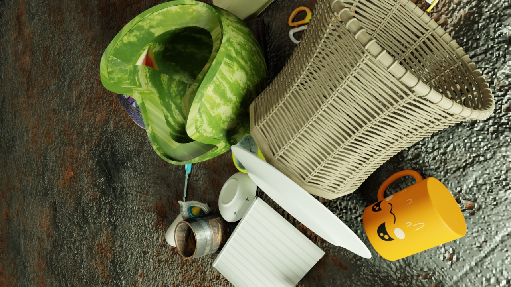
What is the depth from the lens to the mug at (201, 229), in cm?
73.7
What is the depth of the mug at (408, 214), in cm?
48.2
